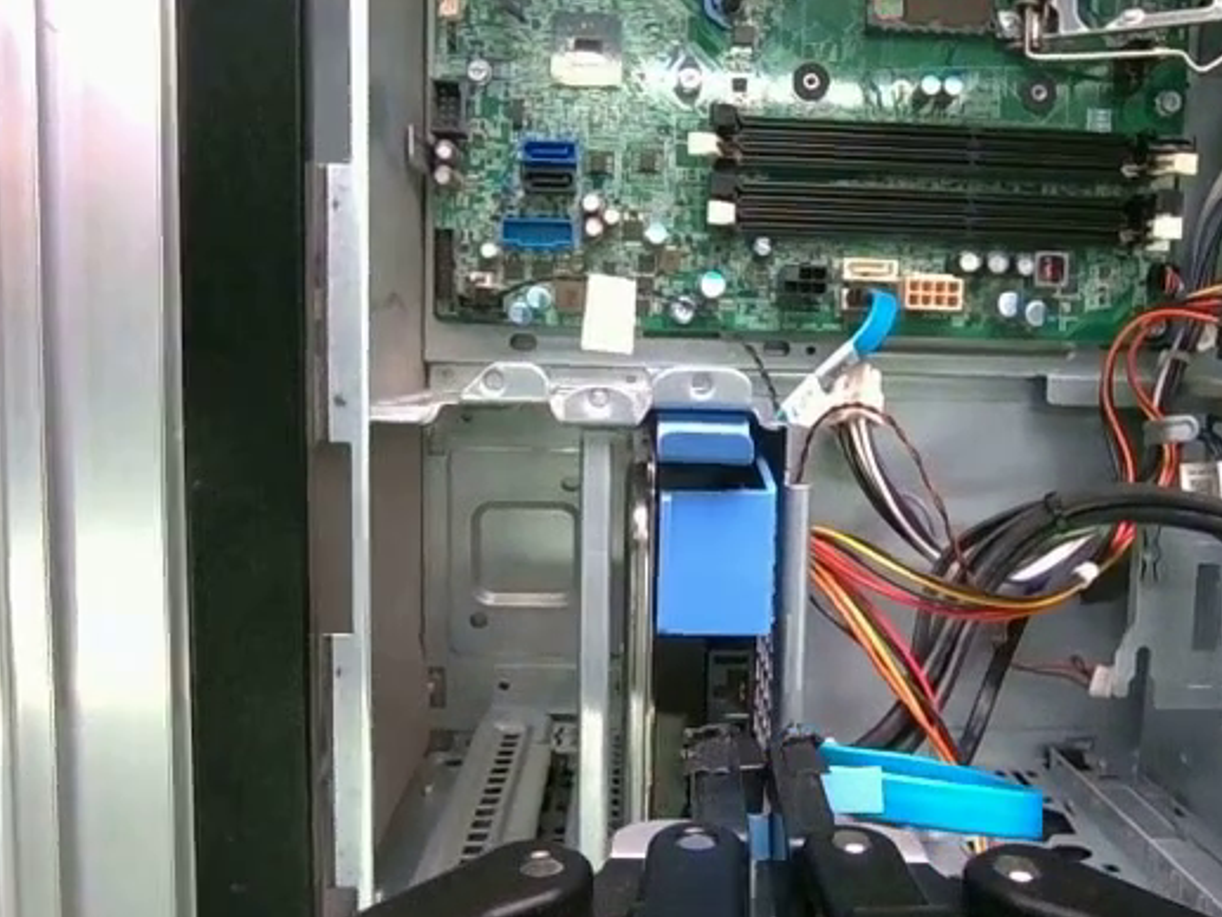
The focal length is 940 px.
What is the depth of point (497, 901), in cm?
10.0
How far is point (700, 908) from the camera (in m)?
0.095
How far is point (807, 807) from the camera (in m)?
0.129
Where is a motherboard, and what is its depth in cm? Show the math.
Pixel: (738, 88)
Edge pixels: (429, 100), (1185, 100)
Size in pixels = 1185 − 429 = 756 px
Actual size ≈ 24.6 cm
Depth = focal length × actual size ÷ size in pixels = 940 × 24.6 ÷ 756 = 30.6 cm
